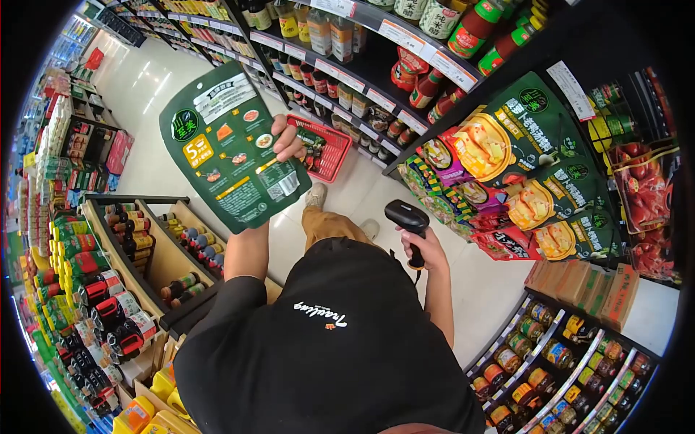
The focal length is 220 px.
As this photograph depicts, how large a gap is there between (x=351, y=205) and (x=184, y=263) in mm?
982

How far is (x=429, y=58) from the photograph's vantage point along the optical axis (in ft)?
1.047

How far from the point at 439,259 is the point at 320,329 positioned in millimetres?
330

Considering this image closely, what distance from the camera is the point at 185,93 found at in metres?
0.223

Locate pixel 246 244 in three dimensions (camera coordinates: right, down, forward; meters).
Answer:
(-0.178, 0.046, 0.368)

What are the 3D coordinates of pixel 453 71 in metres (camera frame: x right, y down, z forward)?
(0.199, -0.274, 0.313)

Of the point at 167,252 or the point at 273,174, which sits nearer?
the point at 273,174

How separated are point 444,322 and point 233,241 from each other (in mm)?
462

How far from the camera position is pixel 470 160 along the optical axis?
389mm

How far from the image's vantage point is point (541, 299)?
1107 mm

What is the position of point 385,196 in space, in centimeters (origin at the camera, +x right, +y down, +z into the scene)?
(24.0, -14.0, 135.2)

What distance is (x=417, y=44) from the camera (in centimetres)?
30.5

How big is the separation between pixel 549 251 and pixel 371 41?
2.603 ft

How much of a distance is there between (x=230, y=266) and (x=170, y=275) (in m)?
0.687

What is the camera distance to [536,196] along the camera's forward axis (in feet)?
1.090

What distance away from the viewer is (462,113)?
0.387 metres

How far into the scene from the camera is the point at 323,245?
559 millimetres

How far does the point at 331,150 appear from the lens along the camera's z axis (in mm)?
1285

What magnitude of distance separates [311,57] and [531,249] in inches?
35.68
